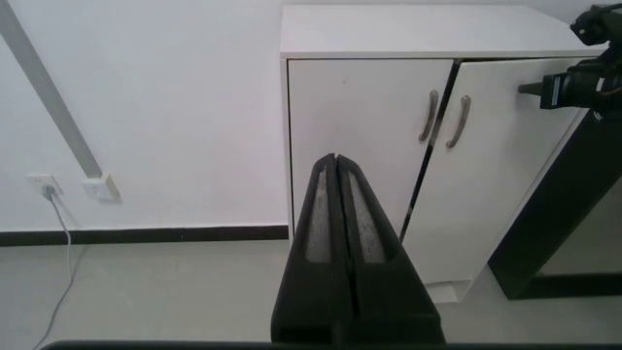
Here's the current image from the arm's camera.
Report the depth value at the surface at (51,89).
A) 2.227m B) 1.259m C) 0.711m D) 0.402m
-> C) 0.711m
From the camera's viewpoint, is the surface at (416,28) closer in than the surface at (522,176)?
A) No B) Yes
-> B) Yes
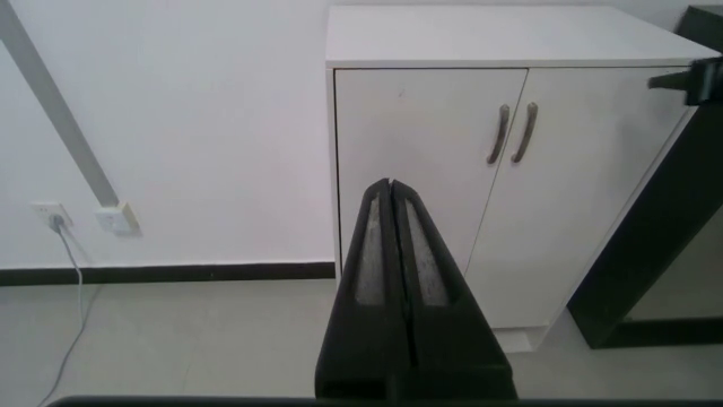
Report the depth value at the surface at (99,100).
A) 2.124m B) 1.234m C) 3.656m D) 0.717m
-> D) 0.717m
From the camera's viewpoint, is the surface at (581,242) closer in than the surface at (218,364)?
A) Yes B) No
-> A) Yes
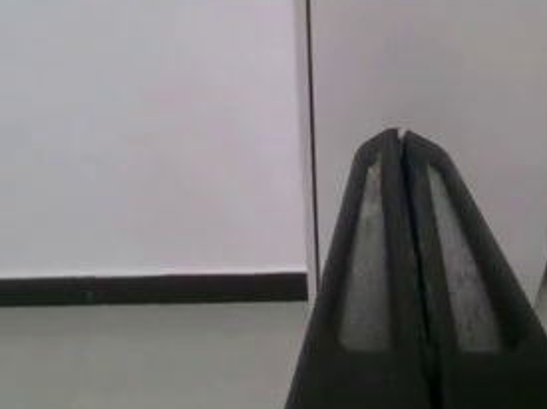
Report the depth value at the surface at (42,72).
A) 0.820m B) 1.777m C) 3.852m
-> A) 0.820m
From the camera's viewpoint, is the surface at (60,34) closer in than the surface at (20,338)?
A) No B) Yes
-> B) Yes
